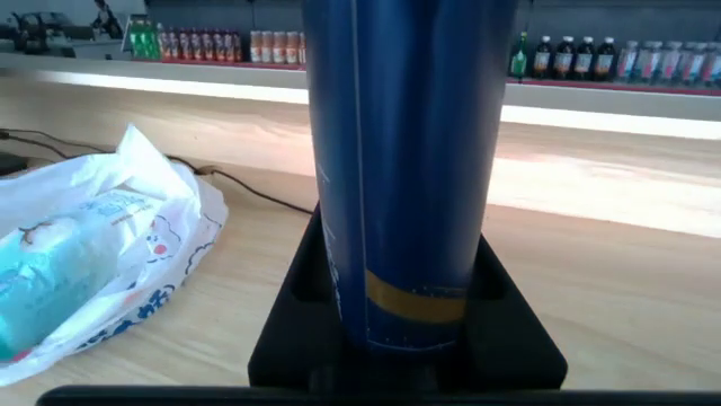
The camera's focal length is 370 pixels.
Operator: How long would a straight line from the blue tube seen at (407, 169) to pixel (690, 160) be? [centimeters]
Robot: 58.1 cm or so.
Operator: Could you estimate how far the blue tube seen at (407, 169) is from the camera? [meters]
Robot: 0.053 m.
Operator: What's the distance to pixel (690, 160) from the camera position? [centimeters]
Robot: The camera is 46.1 cm from pixel (690, 160).
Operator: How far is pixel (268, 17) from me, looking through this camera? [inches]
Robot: I'd say 80.4 in.
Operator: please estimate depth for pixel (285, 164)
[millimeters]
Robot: The camera is 658 mm from pixel (285, 164).
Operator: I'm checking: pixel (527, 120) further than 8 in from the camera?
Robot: yes
